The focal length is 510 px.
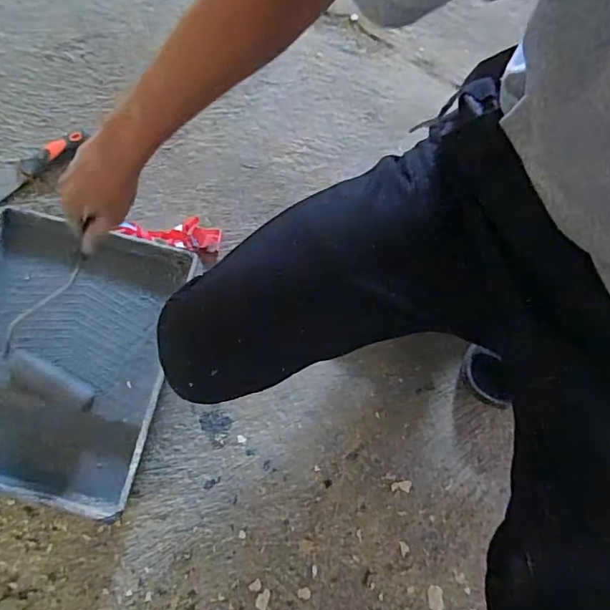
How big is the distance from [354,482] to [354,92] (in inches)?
23.11

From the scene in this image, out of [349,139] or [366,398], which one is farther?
[349,139]

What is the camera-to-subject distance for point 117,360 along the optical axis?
2.134 ft

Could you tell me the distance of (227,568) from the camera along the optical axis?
64.2cm

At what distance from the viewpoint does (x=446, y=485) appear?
0.714 metres

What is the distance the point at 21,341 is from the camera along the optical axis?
629 mm

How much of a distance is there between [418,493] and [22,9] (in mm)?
944

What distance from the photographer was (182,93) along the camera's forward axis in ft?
1.392

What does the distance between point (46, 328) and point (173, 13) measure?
1.778 feet

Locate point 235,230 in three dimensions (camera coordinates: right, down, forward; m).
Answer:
(-0.105, -0.108, 0.747)

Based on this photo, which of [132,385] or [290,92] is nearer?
[132,385]

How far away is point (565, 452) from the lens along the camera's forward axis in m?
0.572

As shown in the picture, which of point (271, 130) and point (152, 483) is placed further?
point (271, 130)

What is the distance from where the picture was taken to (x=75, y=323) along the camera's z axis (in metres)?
0.656

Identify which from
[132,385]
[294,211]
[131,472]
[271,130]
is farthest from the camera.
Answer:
[271,130]

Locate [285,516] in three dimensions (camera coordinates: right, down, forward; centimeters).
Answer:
(-2.8, 28.1, 66.8)

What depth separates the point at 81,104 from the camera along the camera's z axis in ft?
2.510

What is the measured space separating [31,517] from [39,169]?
488mm

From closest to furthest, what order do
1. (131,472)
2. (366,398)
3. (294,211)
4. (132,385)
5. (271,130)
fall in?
1. (294,211)
2. (131,472)
3. (132,385)
4. (366,398)
5. (271,130)

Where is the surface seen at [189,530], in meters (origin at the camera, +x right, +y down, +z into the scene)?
(-0.152, 0.294, 0.643)

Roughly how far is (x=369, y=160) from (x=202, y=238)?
0.288 m

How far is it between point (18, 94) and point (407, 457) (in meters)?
0.790

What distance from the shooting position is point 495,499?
720 mm
